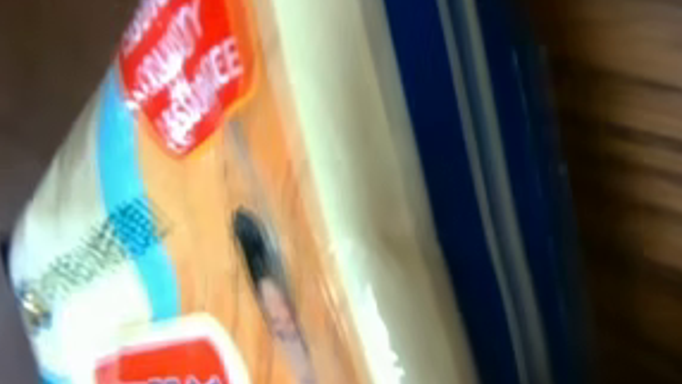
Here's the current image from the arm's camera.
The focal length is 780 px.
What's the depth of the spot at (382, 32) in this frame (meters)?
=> 0.077 m
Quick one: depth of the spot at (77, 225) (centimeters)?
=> 15.9 cm
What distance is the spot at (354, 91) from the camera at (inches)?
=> 3.1 in
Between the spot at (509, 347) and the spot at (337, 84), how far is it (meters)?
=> 0.031 m
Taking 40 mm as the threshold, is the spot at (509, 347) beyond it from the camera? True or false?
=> true
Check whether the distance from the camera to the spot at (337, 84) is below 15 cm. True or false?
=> true
